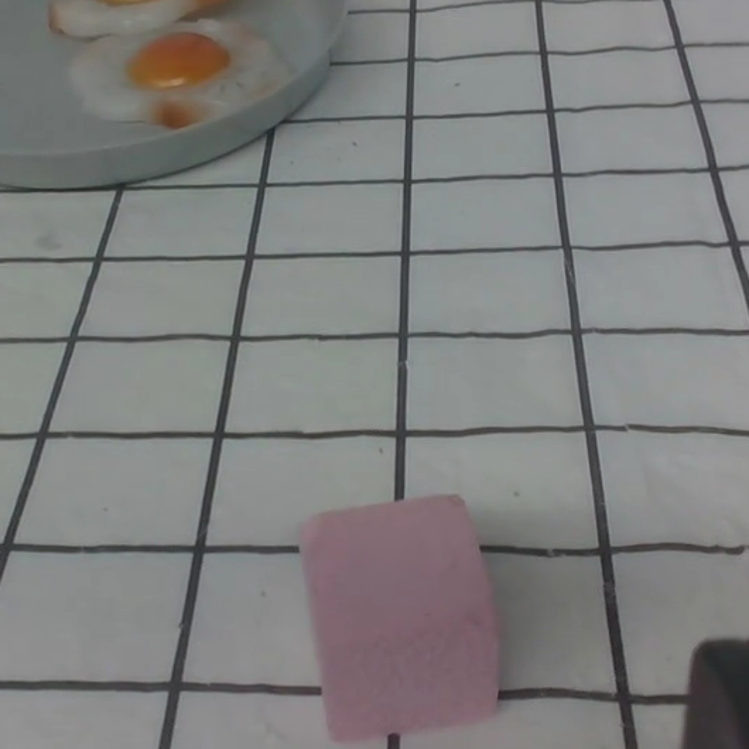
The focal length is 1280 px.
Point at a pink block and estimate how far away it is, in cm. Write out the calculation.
Location: (407, 616)
Edge pixels: (385, 503), (421, 730)
Size in pixels = √((421 - 385)² + (730 - 503)²) = 230 px
Actual size ≈ 4.7 cm
Depth = focal length · actual size / size in pixels = 1280 · 4.7 / 230 = 26.2 cm
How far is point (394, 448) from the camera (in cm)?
33.1
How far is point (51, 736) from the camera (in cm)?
27.6
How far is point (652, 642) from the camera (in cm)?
27.9
